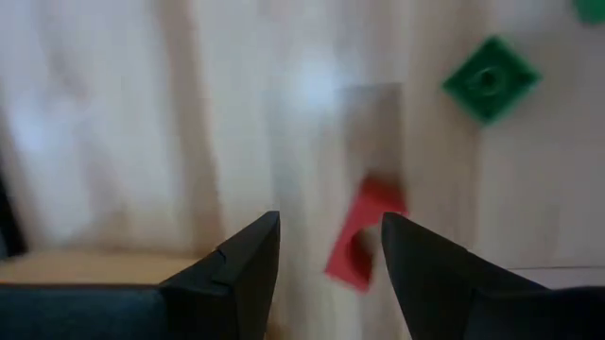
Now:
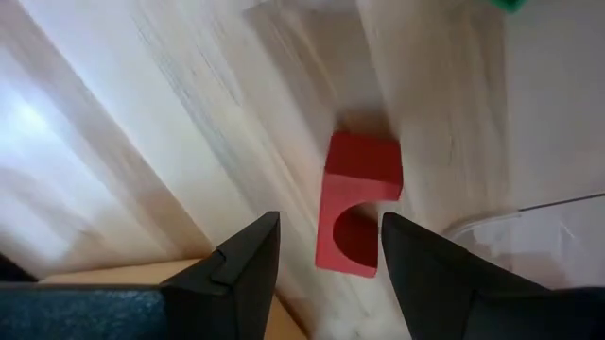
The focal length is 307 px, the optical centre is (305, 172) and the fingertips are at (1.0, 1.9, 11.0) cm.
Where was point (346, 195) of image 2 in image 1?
[361, 217]
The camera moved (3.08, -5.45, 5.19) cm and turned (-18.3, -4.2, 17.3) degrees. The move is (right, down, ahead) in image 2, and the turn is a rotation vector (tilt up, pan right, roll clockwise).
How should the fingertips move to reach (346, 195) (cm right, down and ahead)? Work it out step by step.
Same point in image 1: (361, 217)
Lens distortion: small
Without the rotation = (361, 217) rotated by (18.3, 4.2, -17.3) degrees = (382, 97)
Disparity in y = 97 − 195 = -98 px
Pixels from centre = 97 − 172 = -75 px
Depth = (focal length × move down − pixels from centre × move ahead) ÷ disparity = (307 × (-5.45) − (-75) × 5.19) ÷ (-98) = (-1673.15 − (-389.25)) ÷ (-98) = -1283.9 ÷ (-98) = 13.1 cm
Right of the camera = (x − centre x) × depth ÷ focal length = (346 − 305) × 13.1 ÷ 307 = 1.7 cm
Down from the camera = (y − centre y) × depth ÷ focal length = (195 − 172) × 13.1 ÷ 307 = 1.0 cm
From the fingertips = (right, down, depth) − fingertips = (1.7, 1.0, 13.1) − (1.0, 1.9, 11.0) = (0.7, -0.9, 2.1) cm
Between the fingers? no
